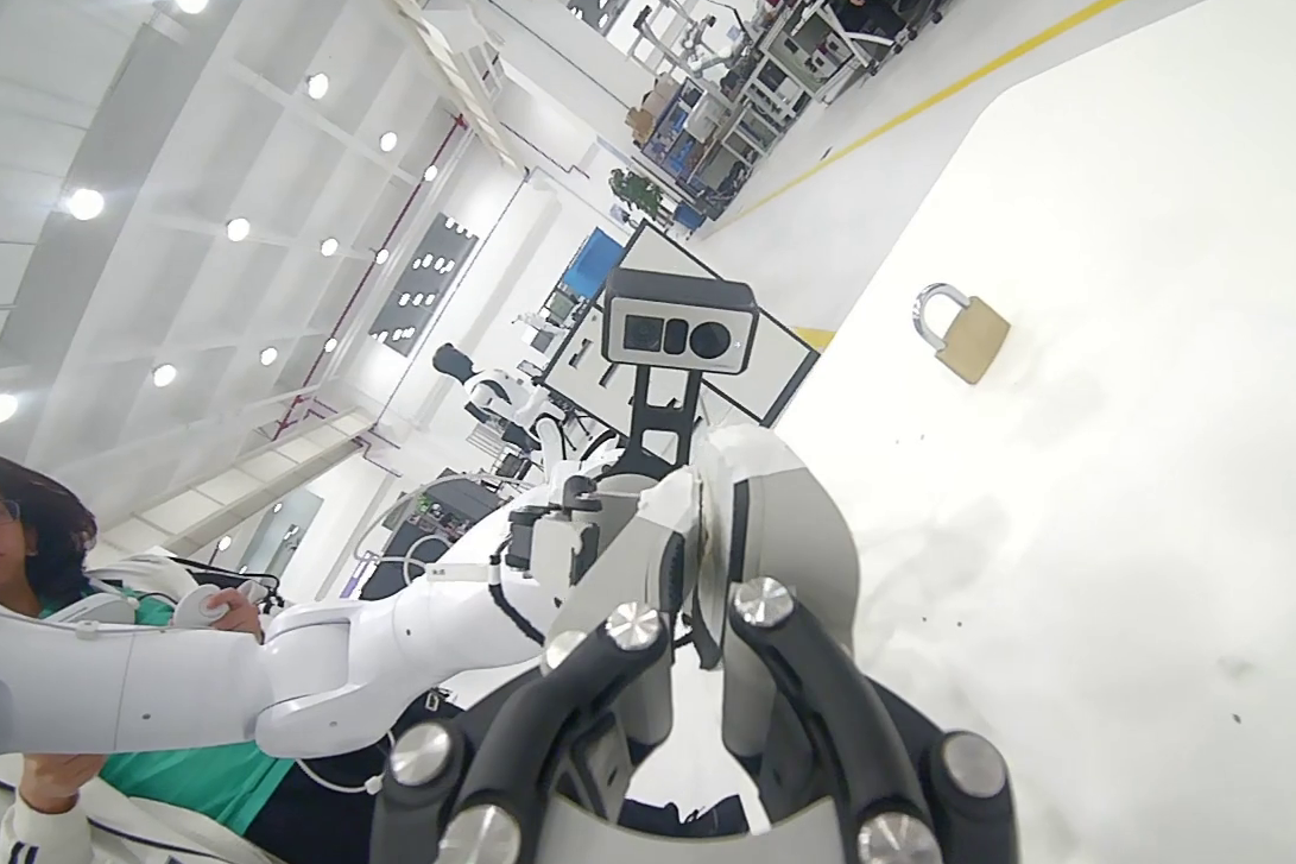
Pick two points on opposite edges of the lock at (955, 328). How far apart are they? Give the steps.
True size ~ 4.1 cm
Endpoints: (937, 352), (978, 298)
Size in the image = sqrt((978 - 937)**2 + (352 - 298)**2) = 68 px
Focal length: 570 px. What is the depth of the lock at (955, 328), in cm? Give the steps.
Distance from the camera = focal length * true size / size in the image = 570 * 4.1 / 68 = 34.4 cm
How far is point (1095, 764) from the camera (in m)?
0.195
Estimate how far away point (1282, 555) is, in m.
0.179
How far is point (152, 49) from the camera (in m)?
2.807
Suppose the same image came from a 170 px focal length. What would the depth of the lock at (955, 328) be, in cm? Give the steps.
Distance from the camera = focal length * true size / size in the image = 170 * 4.1 / 68 = 10.2 cm
